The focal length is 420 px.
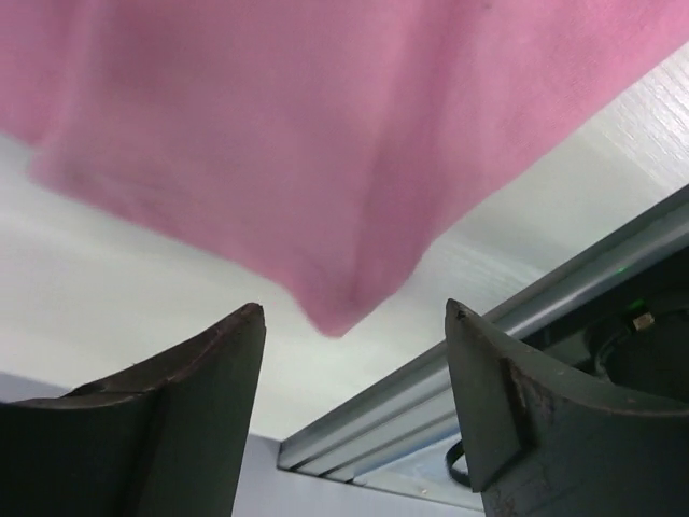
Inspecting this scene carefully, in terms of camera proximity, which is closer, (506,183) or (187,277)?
(506,183)

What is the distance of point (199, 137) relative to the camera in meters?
0.127

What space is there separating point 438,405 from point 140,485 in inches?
8.39

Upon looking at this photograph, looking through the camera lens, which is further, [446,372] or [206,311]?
[446,372]

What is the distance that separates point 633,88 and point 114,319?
8.90 inches

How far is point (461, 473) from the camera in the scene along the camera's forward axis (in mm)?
346

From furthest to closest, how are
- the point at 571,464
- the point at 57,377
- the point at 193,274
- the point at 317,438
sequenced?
the point at 317,438, the point at 57,377, the point at 193,274, the point at 571,464

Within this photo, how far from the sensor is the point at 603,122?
12.0cm

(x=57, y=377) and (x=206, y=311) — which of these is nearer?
(x=206, y=311)

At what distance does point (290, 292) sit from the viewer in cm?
18.4

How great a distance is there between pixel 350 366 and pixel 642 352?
0.136 meters

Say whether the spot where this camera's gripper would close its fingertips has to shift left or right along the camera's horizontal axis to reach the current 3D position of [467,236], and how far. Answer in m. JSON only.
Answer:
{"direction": "right", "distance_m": 0.042}

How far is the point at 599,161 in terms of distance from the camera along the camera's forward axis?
0.425ft

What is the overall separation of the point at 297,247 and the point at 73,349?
158mm

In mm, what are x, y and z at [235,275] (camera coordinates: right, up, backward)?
(-48, -7, -176)

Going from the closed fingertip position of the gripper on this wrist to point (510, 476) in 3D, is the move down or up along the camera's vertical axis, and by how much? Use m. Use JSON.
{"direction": "down", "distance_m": 0.025}

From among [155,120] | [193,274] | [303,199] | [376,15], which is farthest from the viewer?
[193,274]

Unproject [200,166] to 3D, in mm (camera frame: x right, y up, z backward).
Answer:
(-48, 30, -134)

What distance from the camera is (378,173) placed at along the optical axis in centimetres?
13.5

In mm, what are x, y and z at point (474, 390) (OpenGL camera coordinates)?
(33, -34, -110)

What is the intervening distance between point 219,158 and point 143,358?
0.153 meters

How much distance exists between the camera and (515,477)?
8.2 cm

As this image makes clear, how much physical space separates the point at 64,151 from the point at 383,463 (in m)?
0.312

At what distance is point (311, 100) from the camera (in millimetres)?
117

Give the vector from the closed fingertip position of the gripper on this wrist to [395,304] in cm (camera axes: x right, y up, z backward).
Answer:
(1.9, -0.1, -3.8)

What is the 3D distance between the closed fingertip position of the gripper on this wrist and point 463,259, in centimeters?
5.0

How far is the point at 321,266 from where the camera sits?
0.169m
